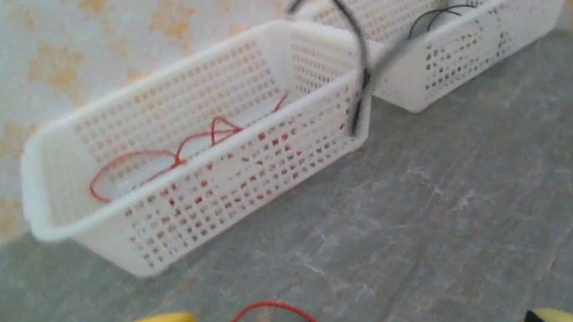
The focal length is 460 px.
Is the white basket at (236,80) more than 20 cm wide, edge to edge? -> Yes.
